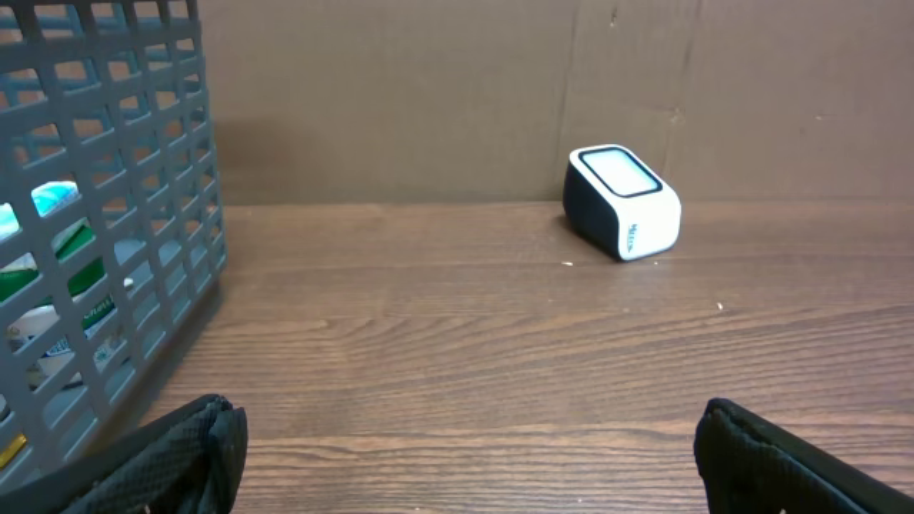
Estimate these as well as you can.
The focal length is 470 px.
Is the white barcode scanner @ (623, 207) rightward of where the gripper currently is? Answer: Yes.
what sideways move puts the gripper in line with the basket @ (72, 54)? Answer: Compared with the fingertips, the basket @ (72, 54) sits off to the side by 178 mm left.
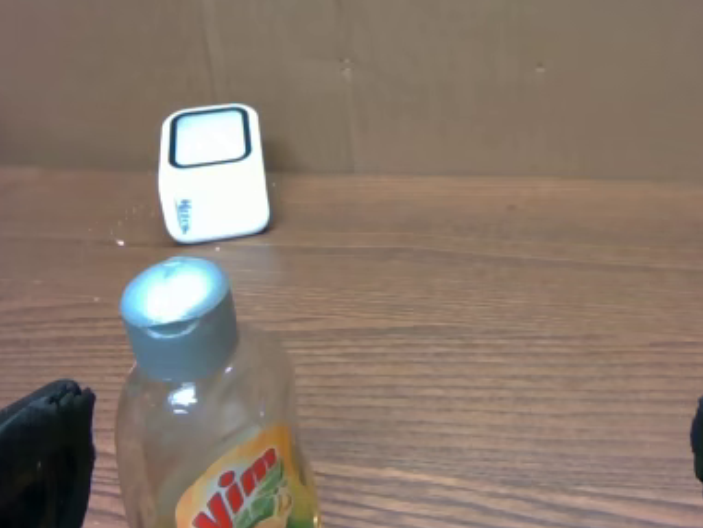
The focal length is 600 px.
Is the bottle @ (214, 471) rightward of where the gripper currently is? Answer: No.
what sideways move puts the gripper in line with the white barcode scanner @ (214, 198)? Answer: Compared with the fingertips, the white barcode scanner @ (214, 198) sits off to the side by 168 mm left.
